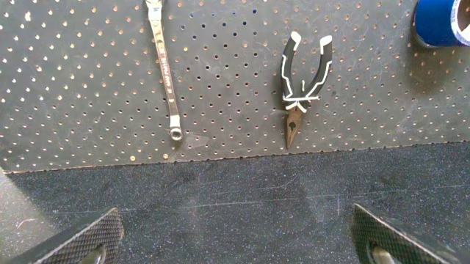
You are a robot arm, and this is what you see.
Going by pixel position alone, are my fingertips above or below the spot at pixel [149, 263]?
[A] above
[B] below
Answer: [A]
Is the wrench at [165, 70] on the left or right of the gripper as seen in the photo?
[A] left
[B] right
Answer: [A]
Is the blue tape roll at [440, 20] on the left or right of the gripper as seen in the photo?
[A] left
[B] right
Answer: [B]
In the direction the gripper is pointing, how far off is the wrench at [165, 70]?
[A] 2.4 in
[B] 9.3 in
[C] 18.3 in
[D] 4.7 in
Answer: [B]
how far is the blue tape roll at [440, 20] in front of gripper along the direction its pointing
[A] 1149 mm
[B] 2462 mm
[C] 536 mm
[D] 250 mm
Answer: [D]
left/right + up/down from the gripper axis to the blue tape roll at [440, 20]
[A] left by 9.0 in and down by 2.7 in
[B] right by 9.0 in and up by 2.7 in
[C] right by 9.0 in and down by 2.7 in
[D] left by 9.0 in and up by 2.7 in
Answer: [B]
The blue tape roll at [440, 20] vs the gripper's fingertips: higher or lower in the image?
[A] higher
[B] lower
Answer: [A]
